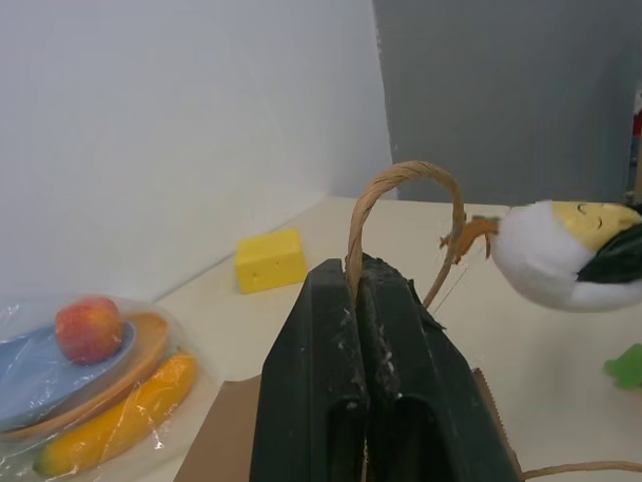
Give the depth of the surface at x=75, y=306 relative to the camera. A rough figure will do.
The surface at x=75, y=306 sits about 19 inches away.
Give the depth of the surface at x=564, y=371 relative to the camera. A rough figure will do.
The surface at x=564, y=371 sits about 15 inches away.
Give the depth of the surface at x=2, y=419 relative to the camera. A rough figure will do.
The surface at x=2, y=419 sits about 14 inches away.
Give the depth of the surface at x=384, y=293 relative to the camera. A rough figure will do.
The surface at x=384, y=293 sits about 3 inches away.
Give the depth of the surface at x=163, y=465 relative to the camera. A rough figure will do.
The surface at x=163, y=465 sits about 14 inches away.
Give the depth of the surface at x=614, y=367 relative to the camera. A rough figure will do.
The surface at x=614, y=367 sits about 14 inches away.
